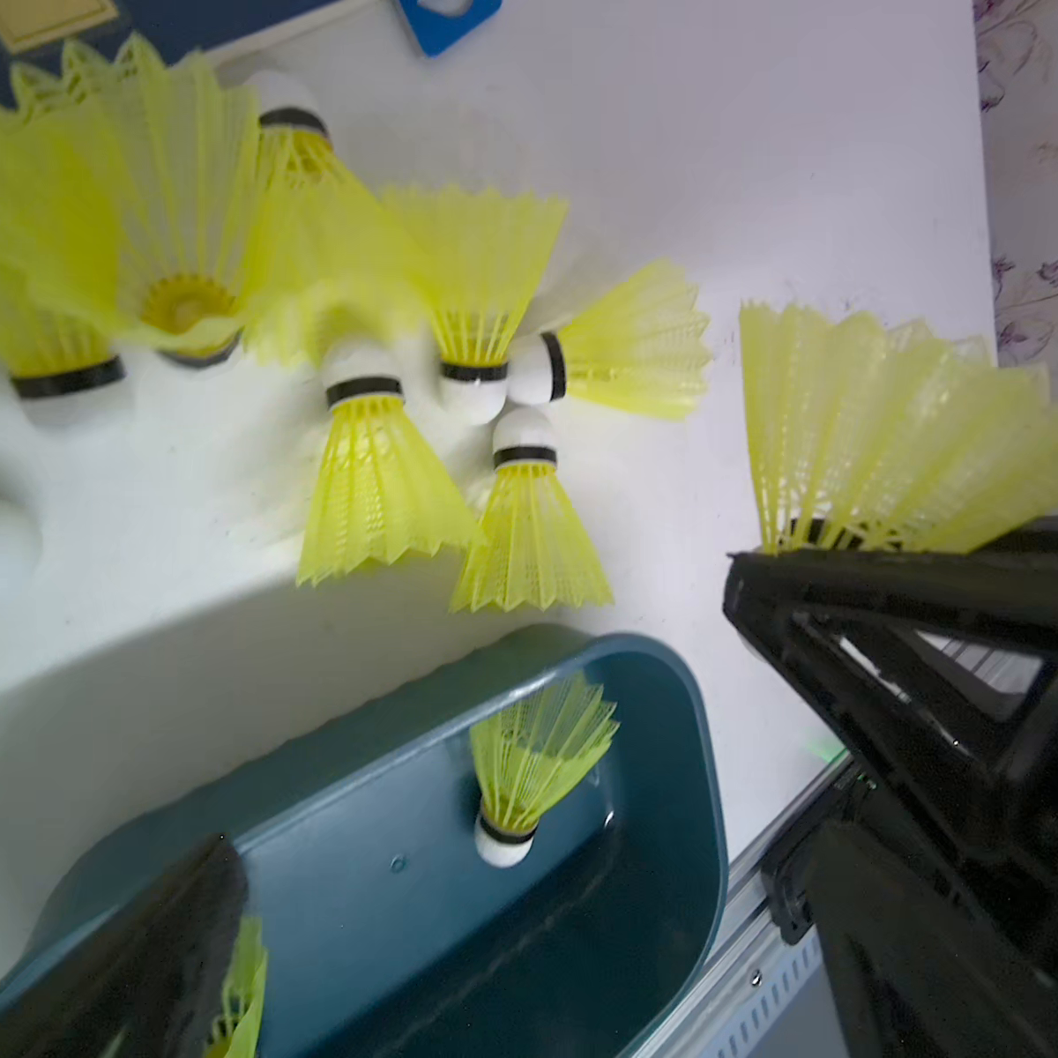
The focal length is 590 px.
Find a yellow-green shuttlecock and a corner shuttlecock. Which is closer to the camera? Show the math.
Yellow-green shuttlecock: pixel (540, 743), depth ≈ 22.1 cm
Corner shuttlecock: pixel (917, 450), depth ≈ 12.8 cm
Comparison: 12.8 < 22.1
Closer to the camera: corner shuttlecock
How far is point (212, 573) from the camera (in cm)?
20.1
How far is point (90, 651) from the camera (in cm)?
18.6
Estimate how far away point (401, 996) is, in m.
0.254
